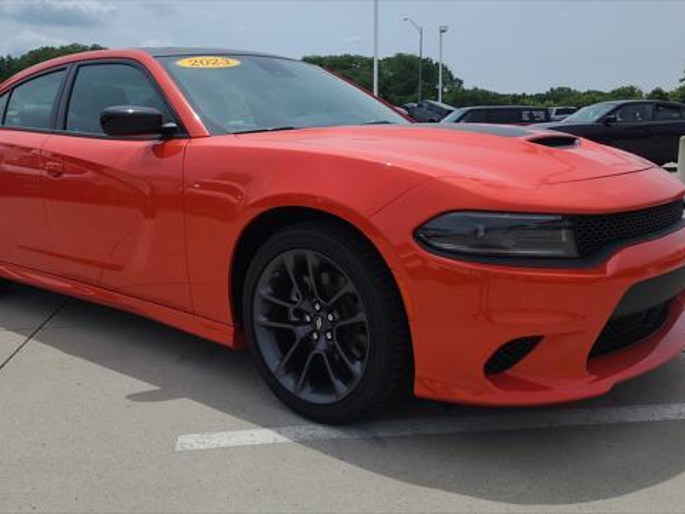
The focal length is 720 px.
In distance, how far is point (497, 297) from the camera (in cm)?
228

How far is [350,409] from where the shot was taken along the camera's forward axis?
8.74ft

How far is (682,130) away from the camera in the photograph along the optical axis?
13645mm

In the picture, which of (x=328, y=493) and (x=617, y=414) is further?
(x=617, y=414)

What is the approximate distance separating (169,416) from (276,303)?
647 millimetres

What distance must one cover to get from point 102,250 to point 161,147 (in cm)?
67

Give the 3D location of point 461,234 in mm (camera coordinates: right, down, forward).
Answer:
(377, -70, 2314)

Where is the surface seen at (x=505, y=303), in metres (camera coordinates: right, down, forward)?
(0.51, 0.14, 2.28)

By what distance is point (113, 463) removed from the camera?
2.53 metres

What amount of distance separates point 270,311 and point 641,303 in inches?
53.4

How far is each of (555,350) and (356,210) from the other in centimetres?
79

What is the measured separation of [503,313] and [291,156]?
99 centimetres

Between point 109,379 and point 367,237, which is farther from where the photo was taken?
point 109,379

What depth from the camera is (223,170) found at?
291 cm

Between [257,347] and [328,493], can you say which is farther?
[257,347]

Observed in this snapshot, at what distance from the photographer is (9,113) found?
4.39m

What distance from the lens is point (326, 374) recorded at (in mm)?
2846

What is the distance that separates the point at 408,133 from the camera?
300cm

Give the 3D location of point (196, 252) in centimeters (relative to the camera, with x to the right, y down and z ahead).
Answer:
(-62, -2, 305)

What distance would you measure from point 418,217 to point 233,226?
0.85 meters

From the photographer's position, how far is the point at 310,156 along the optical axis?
8.76 feet
